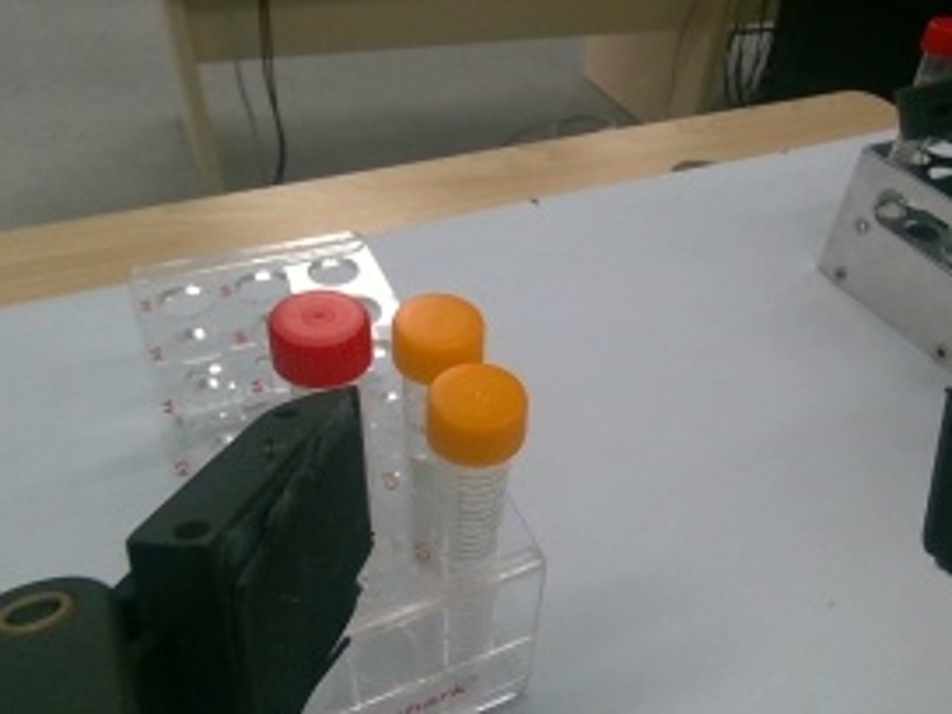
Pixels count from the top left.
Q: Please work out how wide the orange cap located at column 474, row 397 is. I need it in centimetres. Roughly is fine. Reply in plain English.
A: In reality, the orange cap located at column 474, row 397 is 2 cm wide.
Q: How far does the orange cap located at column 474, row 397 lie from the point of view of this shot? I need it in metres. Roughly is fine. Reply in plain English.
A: The orange cap located at column 474, row 397 lies at roughly 0.15 m from the camera.
